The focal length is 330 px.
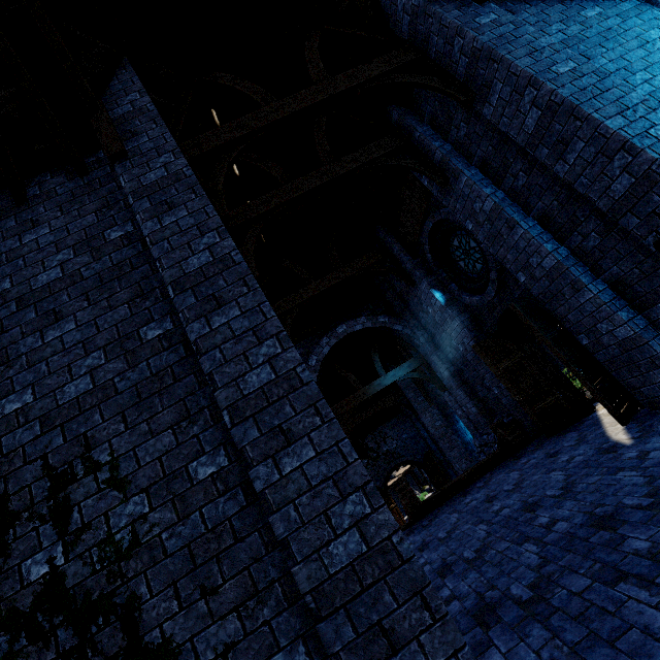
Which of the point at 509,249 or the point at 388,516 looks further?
the point at 509,249

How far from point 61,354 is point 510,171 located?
6968 millimetres

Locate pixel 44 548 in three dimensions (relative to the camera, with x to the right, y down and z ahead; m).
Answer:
(-2.40, 1.84, 2.78)

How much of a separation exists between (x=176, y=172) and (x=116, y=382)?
2.56 m

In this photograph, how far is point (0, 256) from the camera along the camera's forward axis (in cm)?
408

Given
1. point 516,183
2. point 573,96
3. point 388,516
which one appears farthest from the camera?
point 516,183

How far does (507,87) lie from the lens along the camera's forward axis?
4660 millimetres

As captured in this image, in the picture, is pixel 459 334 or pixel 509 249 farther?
pixel 459 334

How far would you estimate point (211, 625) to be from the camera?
98.4 inches

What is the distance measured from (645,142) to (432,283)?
604 cm

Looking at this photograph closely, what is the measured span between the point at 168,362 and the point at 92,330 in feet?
3.29

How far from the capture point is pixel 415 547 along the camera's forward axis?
6.11 meters

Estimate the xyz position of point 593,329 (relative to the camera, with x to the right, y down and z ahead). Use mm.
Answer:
(4317, -8, 5406)

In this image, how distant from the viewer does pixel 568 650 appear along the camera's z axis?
2211 millimetres

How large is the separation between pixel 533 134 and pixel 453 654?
5.87 meters

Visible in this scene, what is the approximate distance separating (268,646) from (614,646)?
228cm

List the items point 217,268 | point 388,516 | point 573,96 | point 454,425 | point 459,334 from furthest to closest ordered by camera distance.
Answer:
point 454,425
point 459,334
point 573,96
point 217,268
point 388,516

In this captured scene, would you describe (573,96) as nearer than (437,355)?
Yes

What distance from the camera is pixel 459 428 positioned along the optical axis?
672 inches

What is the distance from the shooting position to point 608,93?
161 inches

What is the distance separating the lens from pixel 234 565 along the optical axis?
8.66 ft

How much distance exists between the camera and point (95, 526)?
282 centimetres

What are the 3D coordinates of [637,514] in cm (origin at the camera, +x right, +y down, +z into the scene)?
(290, 173, 311)
